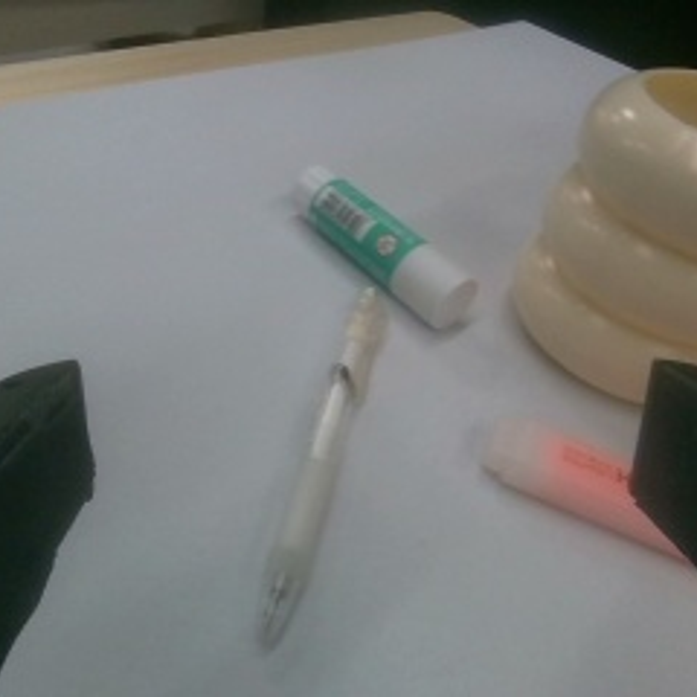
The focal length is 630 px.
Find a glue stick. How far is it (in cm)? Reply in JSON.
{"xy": [370, 236], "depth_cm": 26.5}
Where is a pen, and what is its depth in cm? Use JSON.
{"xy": [288, 561], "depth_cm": 17.8}
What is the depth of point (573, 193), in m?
0.230
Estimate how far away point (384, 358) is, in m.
0.243
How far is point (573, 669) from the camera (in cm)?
16.8
